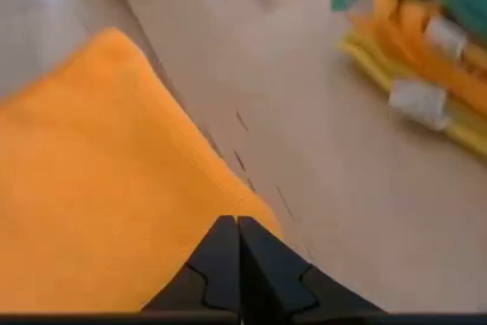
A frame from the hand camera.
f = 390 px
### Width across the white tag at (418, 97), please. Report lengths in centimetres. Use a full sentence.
The real-world width of the white tag at (418, 97) is close to 1.5 cm.

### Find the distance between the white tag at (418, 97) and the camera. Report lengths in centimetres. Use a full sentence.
Looking through the camera, the white tag at (418, 97) is about 14.9 cm away.

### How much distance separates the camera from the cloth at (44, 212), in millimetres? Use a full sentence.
In this image, the depth of the cloth at (44, 212) is roughly 158 mm.

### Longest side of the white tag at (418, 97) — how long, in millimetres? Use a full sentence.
Along its longest axis, the white tag at (418, 97) measures 21 mm.

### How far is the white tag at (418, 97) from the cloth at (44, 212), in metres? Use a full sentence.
Measured point to point, the white tag at (418, 97) and the cloth at (44, 212) are 0.155 m apart.

